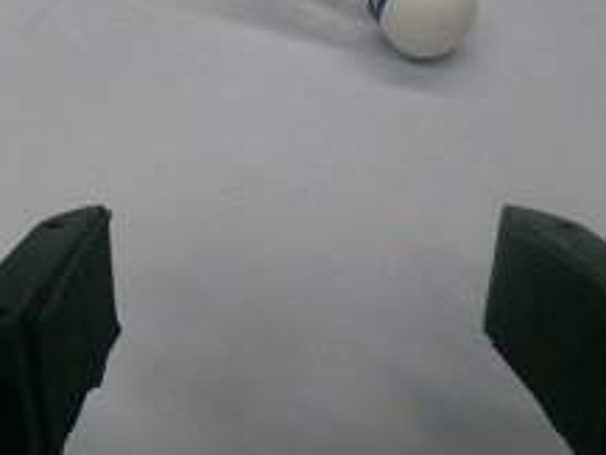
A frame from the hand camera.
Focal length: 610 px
Which is the closer of the two, point (202, 210) or point (277, 87)?
Answer:
Point (202, 210)
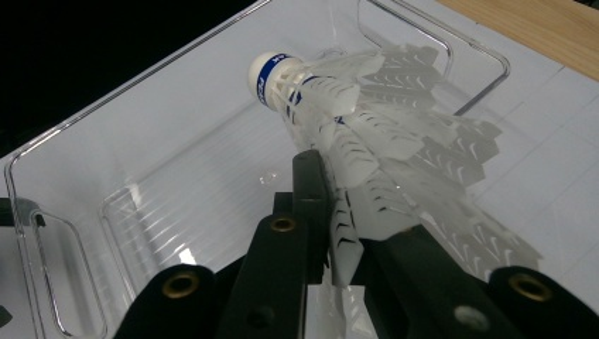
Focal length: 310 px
Which is the closer of the two, the bin seen at (106, 127) or point (592, 149)?
Answer:
Point (592, 149)
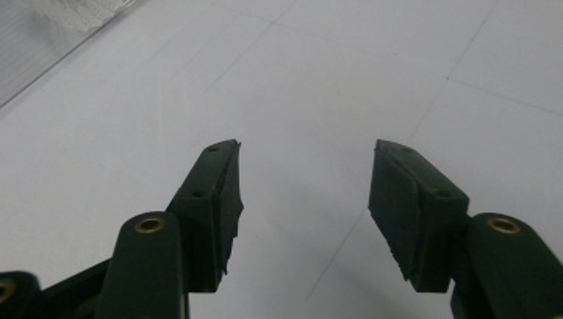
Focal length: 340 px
Which is the closer of the two, the tray wall seen at (2, 58) or point (272, 107)?
Answer:
Point (272, 107)
